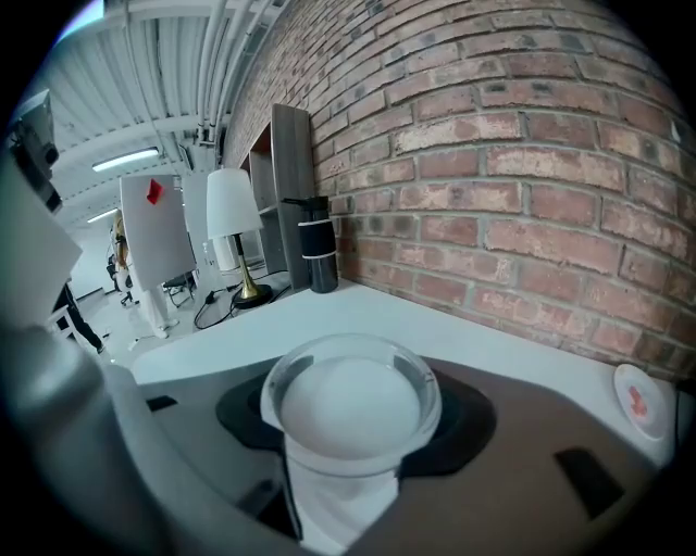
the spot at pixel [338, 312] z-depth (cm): 36
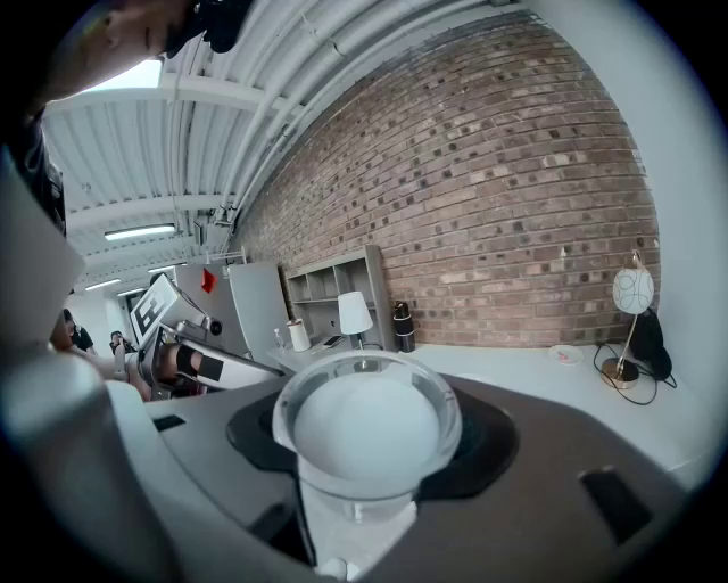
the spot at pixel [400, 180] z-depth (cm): 79
